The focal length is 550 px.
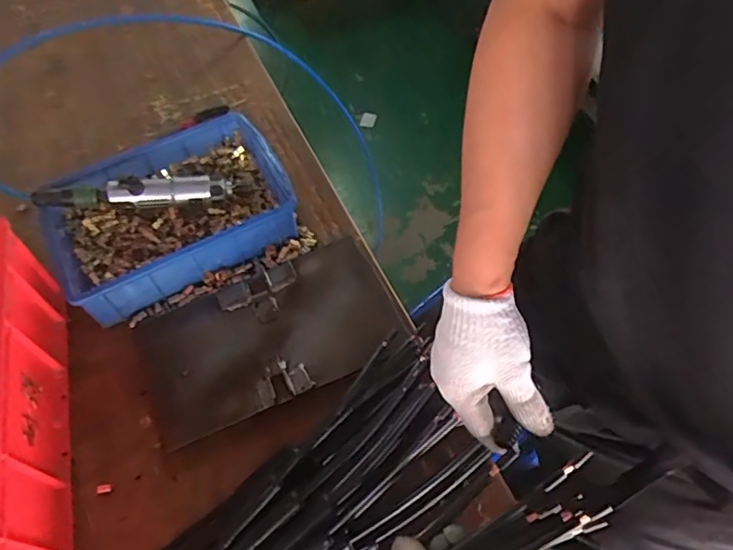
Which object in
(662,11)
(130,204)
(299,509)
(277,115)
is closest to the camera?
(662,11)

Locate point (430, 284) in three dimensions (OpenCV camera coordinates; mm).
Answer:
(188, 29, 1615)

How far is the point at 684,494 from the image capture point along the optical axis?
0.486 metres

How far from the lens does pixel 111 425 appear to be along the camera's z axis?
636 millimetres

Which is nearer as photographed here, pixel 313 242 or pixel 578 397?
pixel 578 397

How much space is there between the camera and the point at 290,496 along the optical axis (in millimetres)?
510

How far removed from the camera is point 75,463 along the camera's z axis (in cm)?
61.1

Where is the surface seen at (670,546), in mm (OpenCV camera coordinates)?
(292, 261, 528)

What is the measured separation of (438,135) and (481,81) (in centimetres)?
158.9

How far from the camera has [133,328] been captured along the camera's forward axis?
2.259ft

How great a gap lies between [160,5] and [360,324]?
2.837 feet

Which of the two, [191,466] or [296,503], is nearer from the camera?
[296,503]

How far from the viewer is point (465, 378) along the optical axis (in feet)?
1.487

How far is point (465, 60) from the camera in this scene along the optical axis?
2187mm

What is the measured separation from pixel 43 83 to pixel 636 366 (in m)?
0.992

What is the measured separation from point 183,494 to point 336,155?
4.779 feet

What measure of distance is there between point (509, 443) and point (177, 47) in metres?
0.910

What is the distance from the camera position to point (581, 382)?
511 mm

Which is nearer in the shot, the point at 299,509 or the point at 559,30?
the point at 559,30

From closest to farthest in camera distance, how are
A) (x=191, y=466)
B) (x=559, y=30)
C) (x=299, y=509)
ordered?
(x=559, y=30) < (x=299, y=509) < (x=191, y=466)

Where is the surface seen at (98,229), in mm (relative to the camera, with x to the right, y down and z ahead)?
(-358, -60, 738)

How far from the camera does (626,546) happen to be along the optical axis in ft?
1.899

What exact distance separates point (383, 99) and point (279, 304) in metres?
1.555
